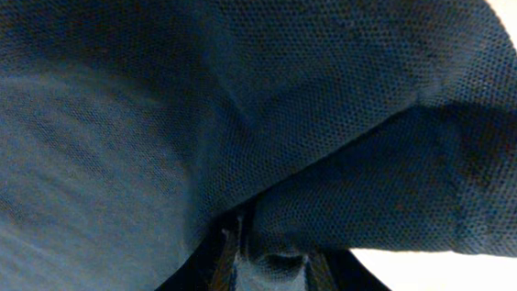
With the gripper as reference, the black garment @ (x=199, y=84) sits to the left.
